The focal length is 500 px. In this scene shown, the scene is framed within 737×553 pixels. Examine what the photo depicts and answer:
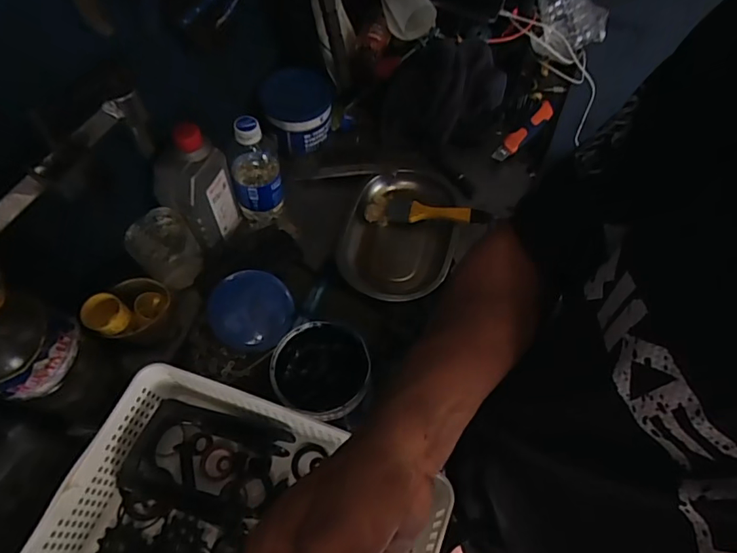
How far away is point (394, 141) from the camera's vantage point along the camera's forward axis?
2.549 ft

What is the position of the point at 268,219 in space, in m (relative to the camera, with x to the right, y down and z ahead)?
(-0.142, -0.081, 0.712)

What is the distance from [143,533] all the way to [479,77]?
742 millimetres

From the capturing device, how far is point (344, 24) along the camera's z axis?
77.9 centimetres

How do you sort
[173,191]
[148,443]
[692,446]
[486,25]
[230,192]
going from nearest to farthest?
[692,446]
[148,443]
[173,191]
[230,192]
[486,25]

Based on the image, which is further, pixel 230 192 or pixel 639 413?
pixel 230 192

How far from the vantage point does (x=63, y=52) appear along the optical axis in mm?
411

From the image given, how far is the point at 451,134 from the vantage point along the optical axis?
76.9 cm

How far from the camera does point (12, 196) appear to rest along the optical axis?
40.8 centimetres

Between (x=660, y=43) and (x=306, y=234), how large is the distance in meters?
0.943

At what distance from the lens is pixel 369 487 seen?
243 millimetres

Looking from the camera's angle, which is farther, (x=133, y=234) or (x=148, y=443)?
(x=133, y=234)

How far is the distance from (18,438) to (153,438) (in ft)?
0.364

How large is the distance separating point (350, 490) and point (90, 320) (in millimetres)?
412

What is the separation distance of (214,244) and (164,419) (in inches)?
9.25

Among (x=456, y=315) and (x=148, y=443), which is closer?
(x=456, y=315)

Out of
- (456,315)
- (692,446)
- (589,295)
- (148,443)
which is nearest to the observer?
(692,446)

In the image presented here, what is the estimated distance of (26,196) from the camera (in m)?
0.416

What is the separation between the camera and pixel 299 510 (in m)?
0.246

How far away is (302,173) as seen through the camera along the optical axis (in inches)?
29.46

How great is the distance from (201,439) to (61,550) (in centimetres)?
14.8

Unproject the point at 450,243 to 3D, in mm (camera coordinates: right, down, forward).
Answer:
(116, -47, 694)

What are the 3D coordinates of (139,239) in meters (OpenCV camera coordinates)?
(-0.271, -0.044, 0.600)
